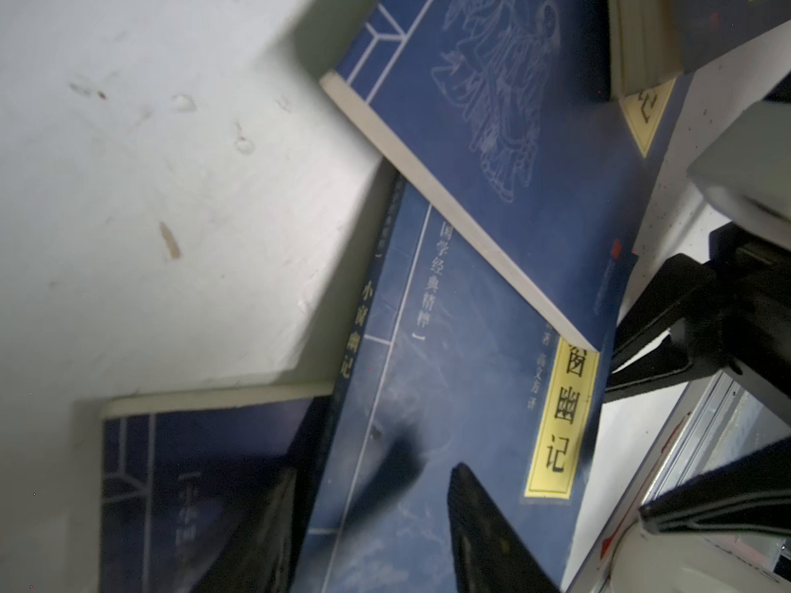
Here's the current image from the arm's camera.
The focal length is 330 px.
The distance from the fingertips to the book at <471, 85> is 0.105 m.
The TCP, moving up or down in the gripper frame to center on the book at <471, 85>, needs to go 0.093 m up.
